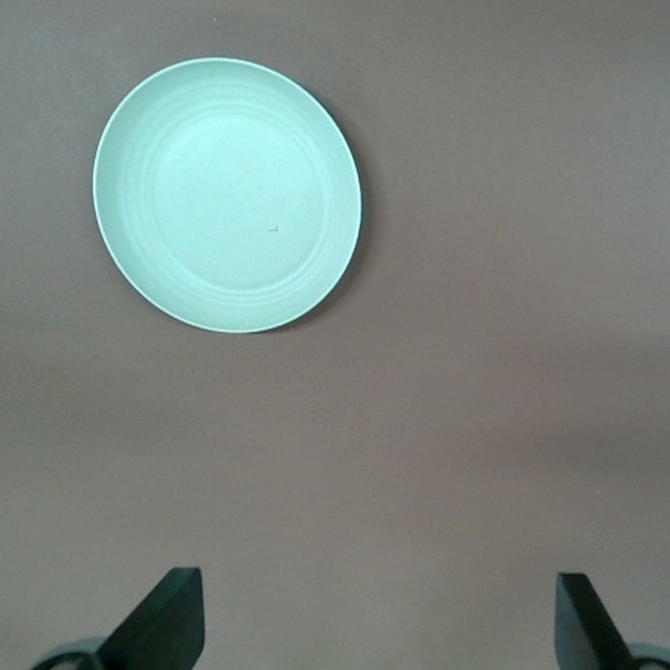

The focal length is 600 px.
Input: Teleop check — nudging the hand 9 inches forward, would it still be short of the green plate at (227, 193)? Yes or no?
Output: yes
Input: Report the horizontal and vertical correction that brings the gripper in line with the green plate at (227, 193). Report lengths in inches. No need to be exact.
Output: left 6, up 7
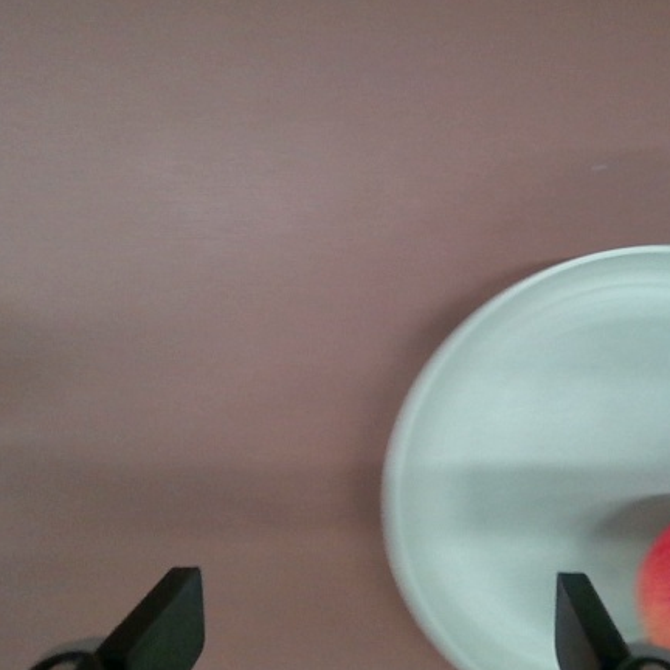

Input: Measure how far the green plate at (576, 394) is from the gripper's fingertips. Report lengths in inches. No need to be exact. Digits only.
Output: 6
